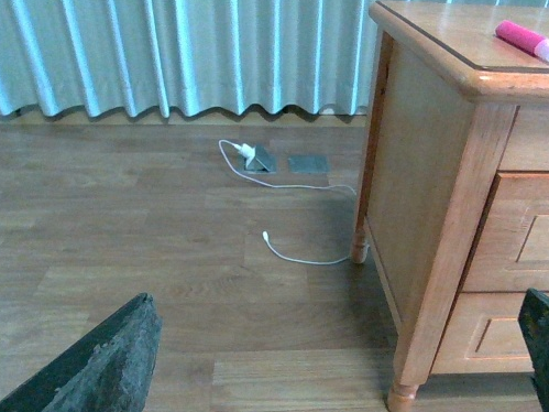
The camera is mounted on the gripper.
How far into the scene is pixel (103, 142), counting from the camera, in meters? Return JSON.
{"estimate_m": 1.49}
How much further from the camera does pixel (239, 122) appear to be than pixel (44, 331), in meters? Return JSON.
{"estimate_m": 0.86}
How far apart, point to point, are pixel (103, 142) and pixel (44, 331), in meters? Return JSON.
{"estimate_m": 0.83}
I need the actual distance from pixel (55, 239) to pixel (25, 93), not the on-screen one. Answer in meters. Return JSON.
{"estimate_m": 0.78}
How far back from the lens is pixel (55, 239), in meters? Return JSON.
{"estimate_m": 1.03}
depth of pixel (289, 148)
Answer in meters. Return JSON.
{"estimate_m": 1.48}
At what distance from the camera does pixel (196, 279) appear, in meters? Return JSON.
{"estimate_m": 0.92}
